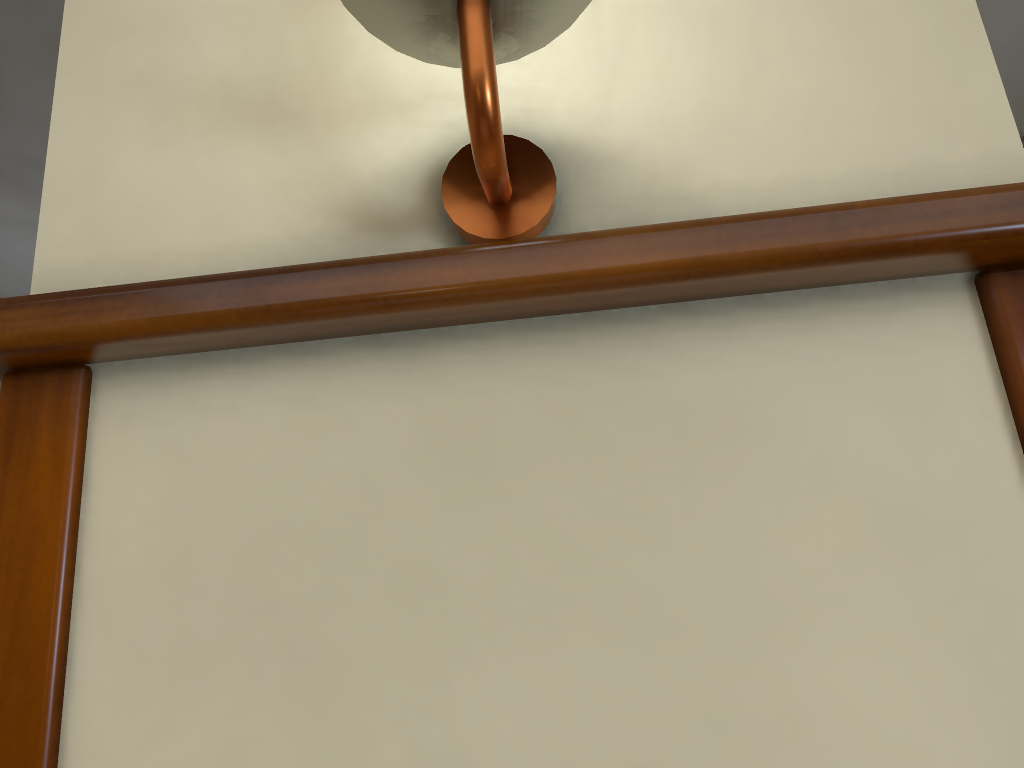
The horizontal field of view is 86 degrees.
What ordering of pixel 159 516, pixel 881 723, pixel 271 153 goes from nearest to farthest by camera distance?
pixel 881 723 → pixel 159 516 → pixel 271 153

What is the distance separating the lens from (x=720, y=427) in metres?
0.304

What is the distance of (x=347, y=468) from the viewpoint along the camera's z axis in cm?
31.5

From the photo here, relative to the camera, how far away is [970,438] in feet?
0.958

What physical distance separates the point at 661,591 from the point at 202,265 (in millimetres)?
338

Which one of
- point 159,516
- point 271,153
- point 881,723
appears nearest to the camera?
point 881,723

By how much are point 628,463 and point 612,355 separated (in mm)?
62

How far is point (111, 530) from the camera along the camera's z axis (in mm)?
319

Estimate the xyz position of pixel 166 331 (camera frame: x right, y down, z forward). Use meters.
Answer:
(-0.191, -0.029, 0.305)

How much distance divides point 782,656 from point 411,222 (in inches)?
12.55

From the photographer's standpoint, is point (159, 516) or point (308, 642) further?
point (159, 516)

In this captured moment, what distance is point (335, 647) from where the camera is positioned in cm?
29.5

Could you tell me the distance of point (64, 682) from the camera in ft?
0.991

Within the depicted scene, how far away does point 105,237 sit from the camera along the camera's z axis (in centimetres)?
36.1

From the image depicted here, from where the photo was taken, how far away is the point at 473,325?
32.8 centimetres

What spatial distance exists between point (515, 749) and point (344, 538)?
0.460 ft

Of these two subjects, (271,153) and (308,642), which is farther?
(271,153)

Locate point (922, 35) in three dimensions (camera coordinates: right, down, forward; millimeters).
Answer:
(258, -219, 345)

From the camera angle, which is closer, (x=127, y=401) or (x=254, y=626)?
(x=254, y=626)

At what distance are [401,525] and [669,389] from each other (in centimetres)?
16.8

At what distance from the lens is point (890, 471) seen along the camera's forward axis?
292 mm

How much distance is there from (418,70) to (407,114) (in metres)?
0.034

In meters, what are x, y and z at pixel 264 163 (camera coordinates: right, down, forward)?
(-0.164, -0.146, 0.364)
